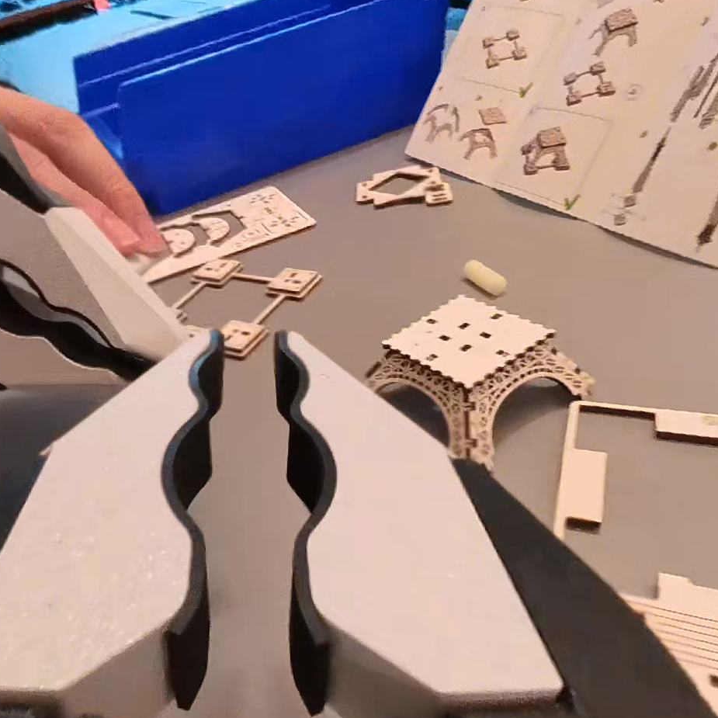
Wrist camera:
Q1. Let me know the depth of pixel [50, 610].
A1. ~2.5 in

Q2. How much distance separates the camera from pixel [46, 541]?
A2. ~2.9 in

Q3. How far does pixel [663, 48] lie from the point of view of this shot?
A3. ~14.5 in

